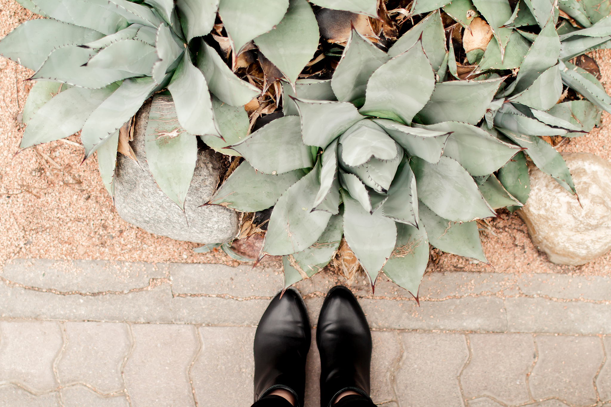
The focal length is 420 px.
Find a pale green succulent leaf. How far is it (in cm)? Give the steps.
Location: (170, 149)
Edges: (159, 94), (181, 209)
Span in pixels = sqrt((181 - 159)**2 + (209 - 94)**2) = 117 px
Real span ~ 15.4 cm
Depth = focal length * real span / span in pixels = 420 * 15.4 / 117 = 55.3 cm
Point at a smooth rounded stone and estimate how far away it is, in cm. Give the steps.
Location: (161, 207)
Edges: (117, 160), (234, 237)
Span in pixels = sqrt((234 - 117)**2 + (237 - 160)**2) = 140 px
Real span ~ 22.7 cm
Depth = focal length * real span / span in pixels = 420 * 22.7 / 140 = 68.1 cm
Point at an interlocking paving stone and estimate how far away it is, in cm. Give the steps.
Location: (224, 280)
Edges: (171, 276), (282, 282)
Span in pixels = sqrt((282 - 171)**2 + (282 - 276)**2) = 111 px
Real span ~ 21.6 cm
Depth = focal length * real span / span in pixels = 420 * 21.6 / 111 = 81.7 cm
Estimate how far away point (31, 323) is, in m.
0.84
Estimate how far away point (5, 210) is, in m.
0.81
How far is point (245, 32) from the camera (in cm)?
47.1
